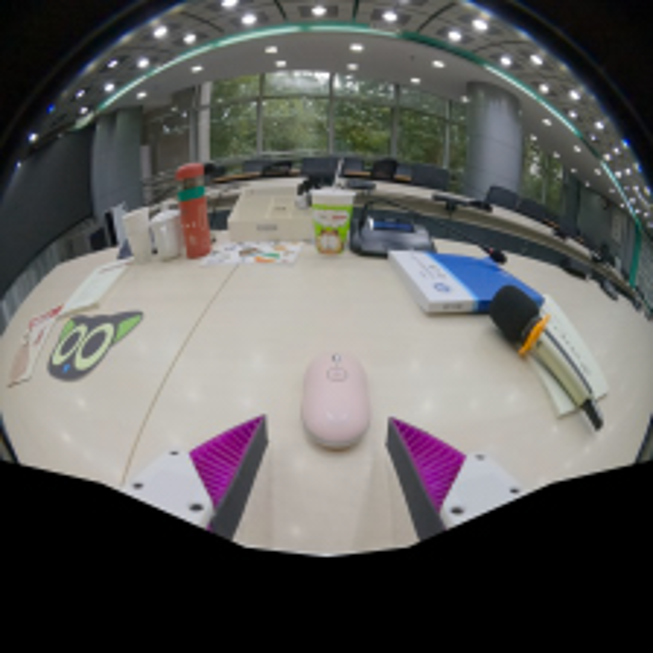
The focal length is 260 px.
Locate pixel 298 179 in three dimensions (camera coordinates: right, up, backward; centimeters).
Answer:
(-24.7, 128.6, -197.3)

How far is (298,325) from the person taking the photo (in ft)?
1.08

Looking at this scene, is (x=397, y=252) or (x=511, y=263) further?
(x=511, y=263)

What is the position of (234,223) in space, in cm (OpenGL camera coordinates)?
(-22.7, 25.2, -56.3)

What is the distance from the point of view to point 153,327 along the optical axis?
31.3 cm

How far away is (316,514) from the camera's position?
150mm

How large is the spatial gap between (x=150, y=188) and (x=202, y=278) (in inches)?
224.28

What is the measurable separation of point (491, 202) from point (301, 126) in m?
3.67

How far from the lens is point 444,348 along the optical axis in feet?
0.99

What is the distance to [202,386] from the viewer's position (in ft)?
0.79

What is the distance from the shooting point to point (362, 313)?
0.36m

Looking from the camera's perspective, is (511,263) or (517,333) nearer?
(517,333)

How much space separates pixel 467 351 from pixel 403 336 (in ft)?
0.30

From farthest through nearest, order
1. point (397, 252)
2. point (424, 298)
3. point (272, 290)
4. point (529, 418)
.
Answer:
point (397, 252) > point (272, 290) > point (424, 298) > point (529, 418)

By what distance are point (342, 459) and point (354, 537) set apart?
0.232 ft

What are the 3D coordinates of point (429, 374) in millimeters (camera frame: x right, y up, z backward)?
(115, -55, -266)

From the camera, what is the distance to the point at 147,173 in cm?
362.8

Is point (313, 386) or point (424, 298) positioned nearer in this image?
point (313, 386)

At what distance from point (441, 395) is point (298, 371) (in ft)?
0.51

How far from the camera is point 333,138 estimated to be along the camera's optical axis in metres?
3.99

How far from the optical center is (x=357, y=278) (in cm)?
44.4

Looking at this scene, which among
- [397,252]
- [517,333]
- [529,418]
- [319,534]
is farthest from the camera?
[397,252]

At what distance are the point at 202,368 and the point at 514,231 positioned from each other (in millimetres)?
2156
